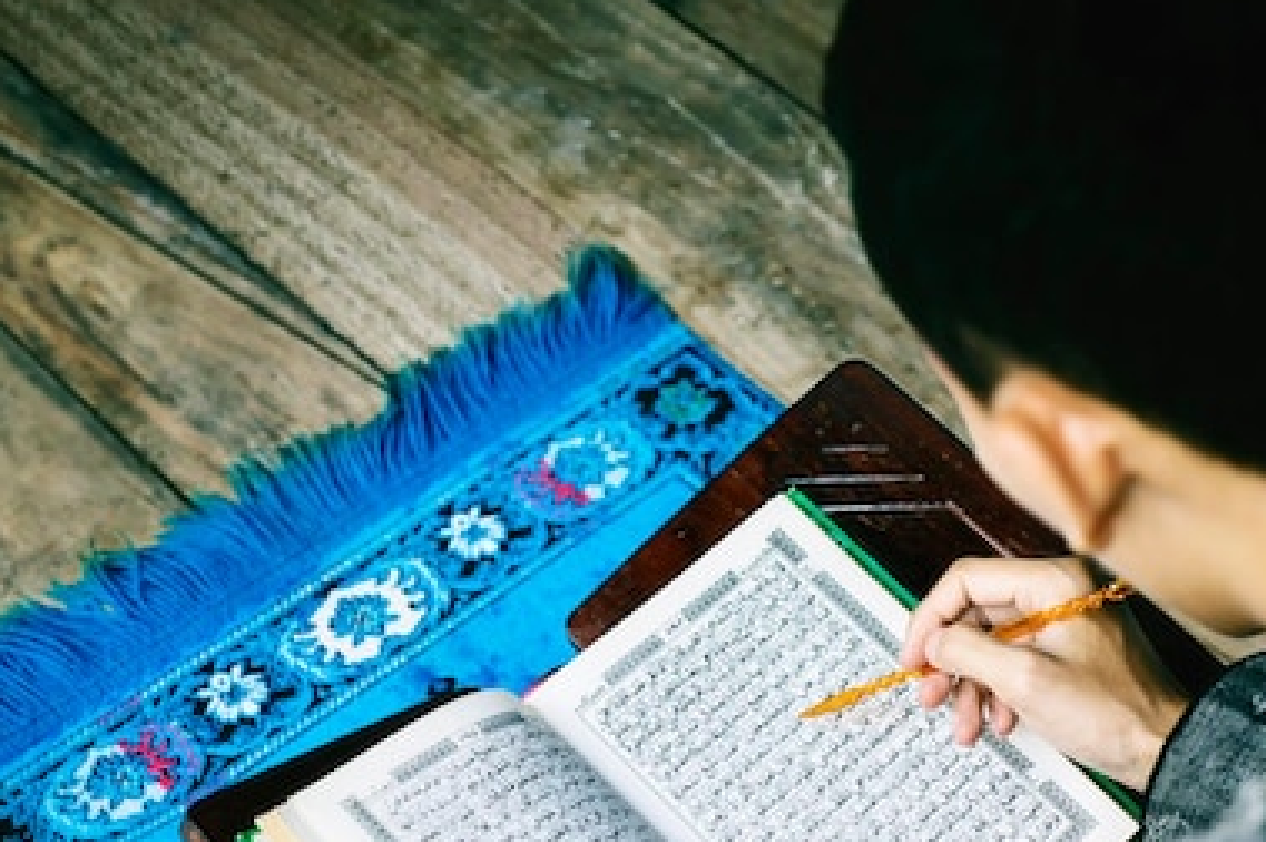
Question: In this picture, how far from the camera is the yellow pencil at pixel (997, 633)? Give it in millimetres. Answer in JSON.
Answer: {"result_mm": 1134}

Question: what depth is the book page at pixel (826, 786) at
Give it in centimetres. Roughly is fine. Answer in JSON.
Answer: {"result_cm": 116}

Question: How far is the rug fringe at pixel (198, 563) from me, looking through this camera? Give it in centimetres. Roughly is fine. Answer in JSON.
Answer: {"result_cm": 147}

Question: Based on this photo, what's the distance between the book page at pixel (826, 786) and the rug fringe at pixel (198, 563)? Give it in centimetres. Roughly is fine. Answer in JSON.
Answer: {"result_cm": 47}

